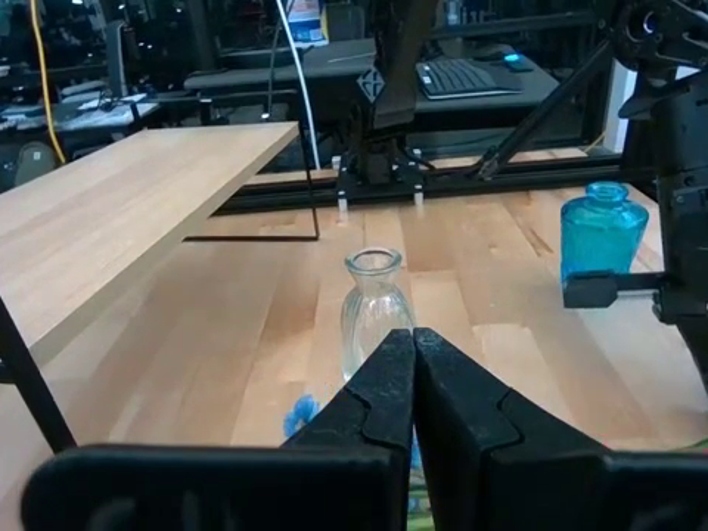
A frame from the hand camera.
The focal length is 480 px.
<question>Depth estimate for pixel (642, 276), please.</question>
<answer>32 cm</answer>
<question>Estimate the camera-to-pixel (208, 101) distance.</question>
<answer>103 cm</answer>
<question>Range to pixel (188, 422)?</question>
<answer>35 cm</answer>
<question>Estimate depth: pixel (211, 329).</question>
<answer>45 cm</answer>
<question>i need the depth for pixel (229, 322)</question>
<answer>46 cm</answer>
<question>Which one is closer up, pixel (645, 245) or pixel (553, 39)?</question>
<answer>pixel (645, 245)</answer>
